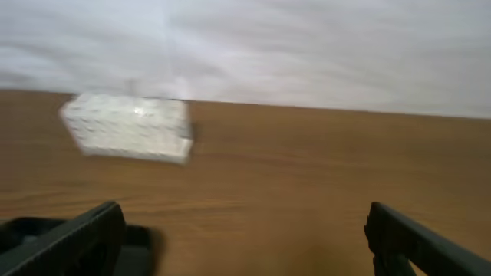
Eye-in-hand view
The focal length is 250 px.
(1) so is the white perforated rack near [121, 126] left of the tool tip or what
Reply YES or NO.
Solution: YES
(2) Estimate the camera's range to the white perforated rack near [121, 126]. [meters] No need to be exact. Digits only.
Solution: 0.38
